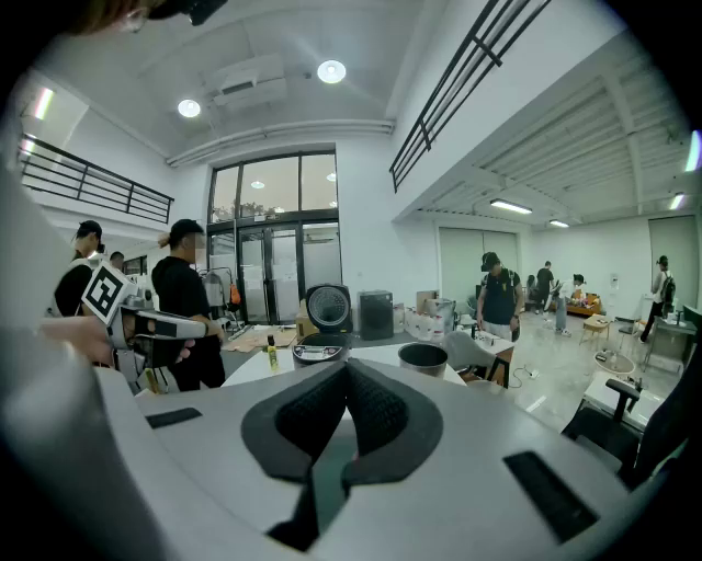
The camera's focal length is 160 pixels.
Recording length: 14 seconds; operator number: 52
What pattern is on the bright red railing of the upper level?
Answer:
The railing isn't bright red; it is black, with plain bars.
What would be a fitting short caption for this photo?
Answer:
Gripper's view of a busy workspace
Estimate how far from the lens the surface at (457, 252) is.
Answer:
About 378cm.
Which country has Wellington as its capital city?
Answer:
New Zealand
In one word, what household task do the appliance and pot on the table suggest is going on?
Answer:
Cooking
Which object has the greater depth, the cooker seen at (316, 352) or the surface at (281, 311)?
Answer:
The surface at (281, 311).
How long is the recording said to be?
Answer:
The recording is said to be 14 seconds long.
